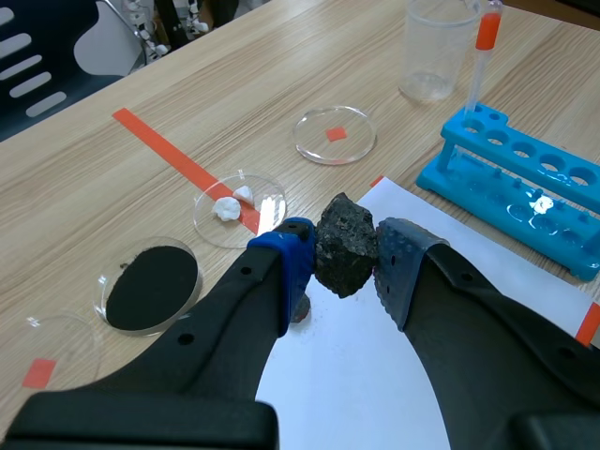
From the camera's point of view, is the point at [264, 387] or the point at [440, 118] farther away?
the point at [440, 118]
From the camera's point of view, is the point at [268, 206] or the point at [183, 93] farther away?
the point at [183, 93]
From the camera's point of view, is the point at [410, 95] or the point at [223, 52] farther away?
the point at [223, 52]
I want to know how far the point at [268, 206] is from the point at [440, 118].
0.226 m
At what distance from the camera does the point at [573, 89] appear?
0.437 m
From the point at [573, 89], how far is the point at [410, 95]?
0.196 m
